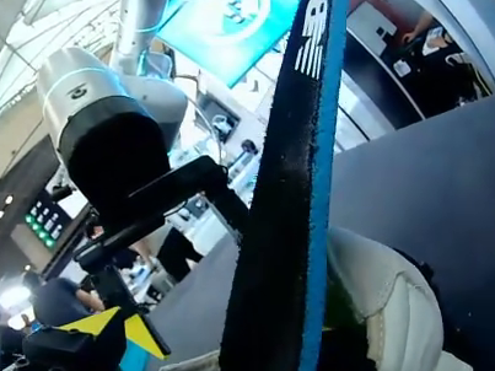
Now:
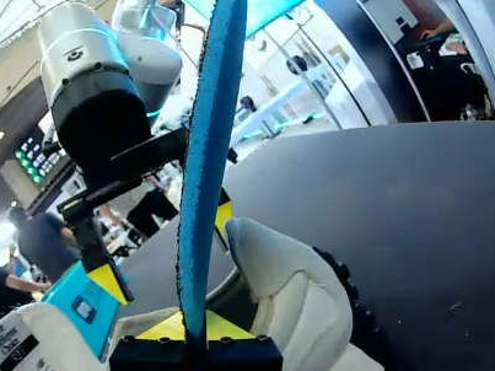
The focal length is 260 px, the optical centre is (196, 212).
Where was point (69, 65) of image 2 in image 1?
[74, 103]
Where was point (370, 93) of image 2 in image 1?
[366, 112]
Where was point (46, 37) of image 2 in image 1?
[45, 83]
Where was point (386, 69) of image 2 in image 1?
[376, 83]
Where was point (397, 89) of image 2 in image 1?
[390, 101]
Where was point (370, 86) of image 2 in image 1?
[365, 104]
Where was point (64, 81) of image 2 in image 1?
[70, 118]
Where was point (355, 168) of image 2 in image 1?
[378, 179]
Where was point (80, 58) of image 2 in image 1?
[84, 95]
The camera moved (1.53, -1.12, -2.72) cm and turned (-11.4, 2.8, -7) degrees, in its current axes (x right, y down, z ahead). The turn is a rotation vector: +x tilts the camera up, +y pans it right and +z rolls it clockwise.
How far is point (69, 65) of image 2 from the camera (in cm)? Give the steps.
Match in image 1: (74, 103)
Lens distortion: too large to triangulate
Estimated depth ≈ 19.9 cm
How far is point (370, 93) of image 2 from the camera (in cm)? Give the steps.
Match in image 1: (366, 112)
Lens distortion: too large to triangulate
Estimated depth ≈ 140.9 cm
